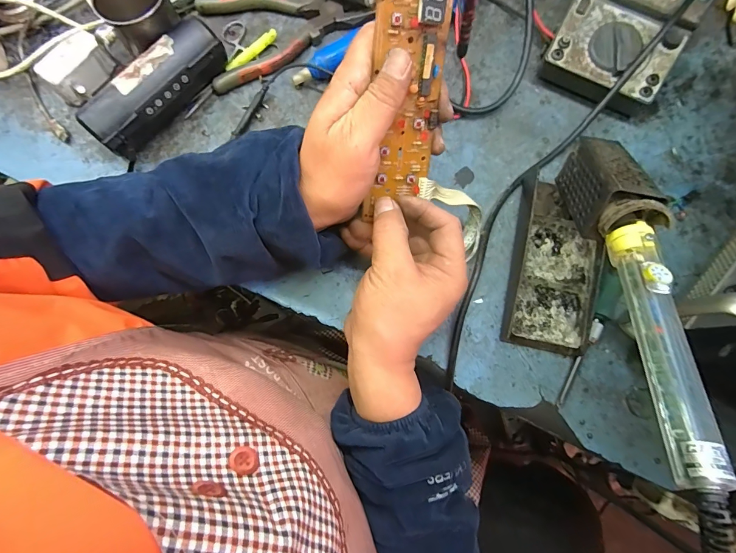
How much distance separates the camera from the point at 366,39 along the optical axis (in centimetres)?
24.1

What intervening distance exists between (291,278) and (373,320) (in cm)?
12.5

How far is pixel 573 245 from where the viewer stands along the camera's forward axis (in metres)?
0.35

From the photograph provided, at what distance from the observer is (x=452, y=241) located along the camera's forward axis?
0.28 metres

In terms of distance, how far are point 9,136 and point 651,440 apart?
27.39 inches

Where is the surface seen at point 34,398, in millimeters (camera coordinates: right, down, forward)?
(-169, 62, 190)

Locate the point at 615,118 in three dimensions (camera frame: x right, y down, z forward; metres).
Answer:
(0.256, -0.163, 0.387)

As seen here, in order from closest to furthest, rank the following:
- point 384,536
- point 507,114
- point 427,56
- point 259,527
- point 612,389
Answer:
point 259,527
point 427,56
point 384,536
point 612,389
point 507,114

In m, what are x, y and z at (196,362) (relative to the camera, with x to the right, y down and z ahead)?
(-0.119, 0.059, 0.258)

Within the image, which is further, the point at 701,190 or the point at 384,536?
the point at 701,190

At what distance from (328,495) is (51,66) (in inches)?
18.53

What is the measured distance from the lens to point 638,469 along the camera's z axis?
0.32 metres

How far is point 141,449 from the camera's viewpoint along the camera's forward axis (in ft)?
0.62

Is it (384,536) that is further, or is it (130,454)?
(384,536)

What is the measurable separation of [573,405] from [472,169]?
239 mm

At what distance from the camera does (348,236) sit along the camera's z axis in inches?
12.48

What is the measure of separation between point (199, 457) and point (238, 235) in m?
0.14

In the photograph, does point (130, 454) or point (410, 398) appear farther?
point (410, 398)

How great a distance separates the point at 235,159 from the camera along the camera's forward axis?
268 mm

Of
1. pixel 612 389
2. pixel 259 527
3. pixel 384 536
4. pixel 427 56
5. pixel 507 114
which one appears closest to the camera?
pixel 259 527

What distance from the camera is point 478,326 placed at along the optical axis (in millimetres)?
346

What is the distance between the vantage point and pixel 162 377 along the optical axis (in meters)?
0.24

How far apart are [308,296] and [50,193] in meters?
0.22
